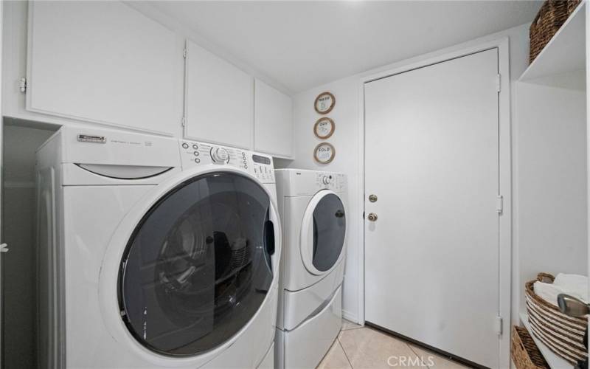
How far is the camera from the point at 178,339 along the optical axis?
0.66 meters

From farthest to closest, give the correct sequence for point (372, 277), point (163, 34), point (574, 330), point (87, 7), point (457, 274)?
point (372, 277)
point (457, 274)
point (163, 34)
point (87, 7)
point (574, 330)

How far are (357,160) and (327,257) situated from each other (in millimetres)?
900

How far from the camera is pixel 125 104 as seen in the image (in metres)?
1.05

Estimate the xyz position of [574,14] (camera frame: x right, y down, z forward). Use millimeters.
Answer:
(985, -600, 731)

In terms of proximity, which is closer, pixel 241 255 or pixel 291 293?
pixel 241 255

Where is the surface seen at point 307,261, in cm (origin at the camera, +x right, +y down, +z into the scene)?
(7, 45, 120)

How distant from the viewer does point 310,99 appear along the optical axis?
2.12 m

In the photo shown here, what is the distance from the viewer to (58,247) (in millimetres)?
553

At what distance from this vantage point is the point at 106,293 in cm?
53

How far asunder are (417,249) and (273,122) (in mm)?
1592

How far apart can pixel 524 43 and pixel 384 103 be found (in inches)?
32.3

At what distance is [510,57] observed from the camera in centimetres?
130

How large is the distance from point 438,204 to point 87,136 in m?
1.86

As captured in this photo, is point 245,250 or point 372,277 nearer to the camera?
point 245,250

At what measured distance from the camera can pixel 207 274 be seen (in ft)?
2.38

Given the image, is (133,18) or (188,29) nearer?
(133,18)

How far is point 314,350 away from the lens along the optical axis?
52.6 inches

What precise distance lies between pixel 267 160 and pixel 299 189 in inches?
11.2

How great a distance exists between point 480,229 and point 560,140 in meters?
0.62

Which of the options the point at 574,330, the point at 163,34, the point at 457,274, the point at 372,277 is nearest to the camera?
the point at 574,330

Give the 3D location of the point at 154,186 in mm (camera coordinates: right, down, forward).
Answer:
(-415, 5, 611)

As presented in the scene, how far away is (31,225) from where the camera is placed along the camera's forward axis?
39.6 inches
